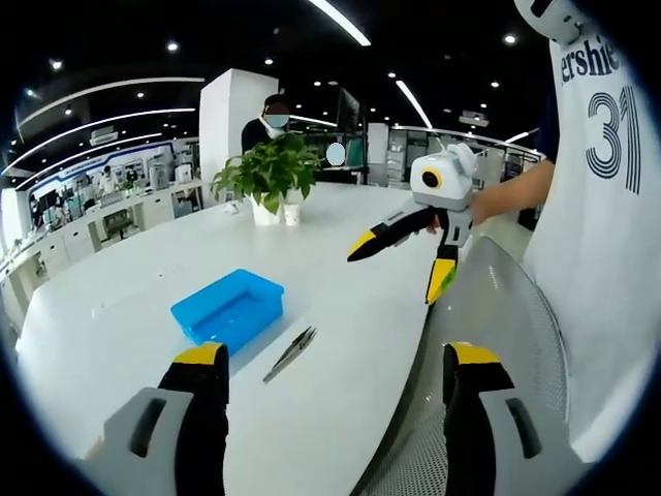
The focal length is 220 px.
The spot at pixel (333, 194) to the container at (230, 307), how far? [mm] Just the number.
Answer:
1166
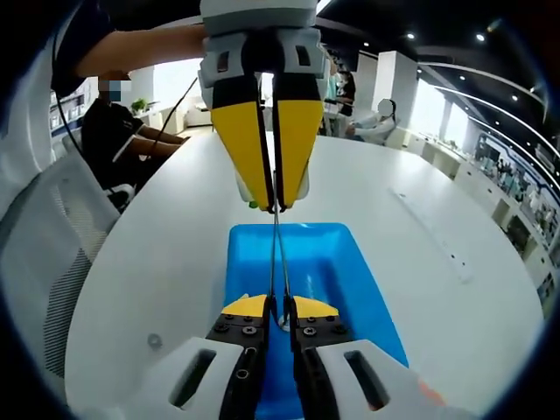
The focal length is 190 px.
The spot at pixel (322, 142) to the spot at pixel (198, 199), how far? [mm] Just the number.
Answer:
541
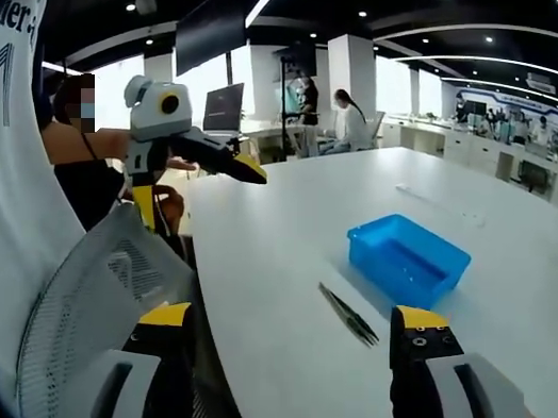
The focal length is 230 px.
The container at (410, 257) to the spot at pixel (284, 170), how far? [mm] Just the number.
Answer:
581
